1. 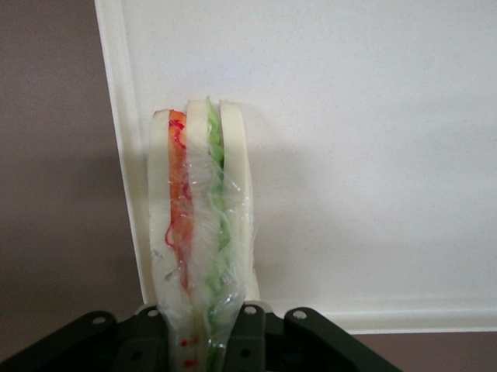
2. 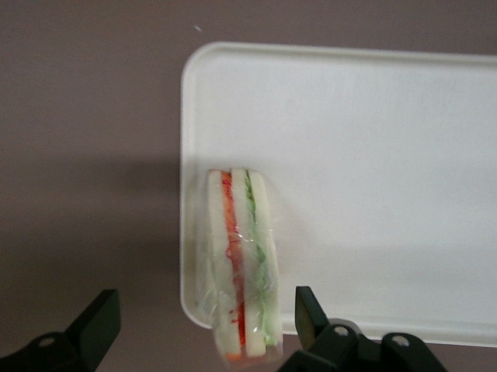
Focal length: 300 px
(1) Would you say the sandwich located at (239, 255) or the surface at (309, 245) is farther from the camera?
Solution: That would be the surface at (309, 245).
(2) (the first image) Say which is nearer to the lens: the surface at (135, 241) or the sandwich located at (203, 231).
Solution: The nearer one is the sandwich located at (203, 231).
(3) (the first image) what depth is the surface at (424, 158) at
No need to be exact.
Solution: Depth: 187mm.
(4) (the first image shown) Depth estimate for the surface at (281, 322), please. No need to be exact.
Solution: Around 113mm.
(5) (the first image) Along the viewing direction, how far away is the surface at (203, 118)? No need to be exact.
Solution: I'd say 147mm.
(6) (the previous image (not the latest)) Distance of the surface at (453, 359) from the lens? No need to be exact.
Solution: Estimated at 220mm.
